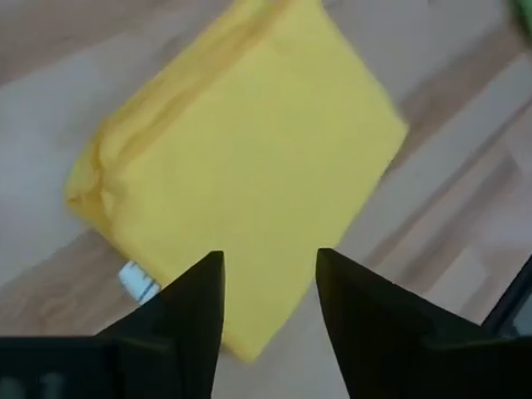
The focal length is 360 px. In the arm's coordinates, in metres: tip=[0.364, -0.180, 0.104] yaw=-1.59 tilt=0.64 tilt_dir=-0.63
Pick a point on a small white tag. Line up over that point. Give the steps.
Small white tag: pixel (136, 280)
Where the gripper would land: (179, 264)
Gap right in the image ≈ -0.025 m
Gap up in the image ≈ -0.009 m
Image right, in the arm's axes = (cos(yaw), sin(yaw)) = (cos(-1.59), sin(-1.59)) = (-0.019, -1.000)
Image up, in the arm's axes = (-sin(yaw), cos(yaw)) = (1.000, -0.019)
Move = gap right * image right + gap up * image up = -0.025 * (-0.019, -1.000) + (-0.009) * (1.000, -0.019) = (-0.009, 0.025) m
New position = tip + move = (0.364, -0.180) + (-0.009, 0.025) = (0.355, -0.155) m
Distance to move = sqrt((-0.009)^2 + 0.025^2) = 0.027 m
Already lined up (within 0.02 m)? 0.027 >= 0.02, so no
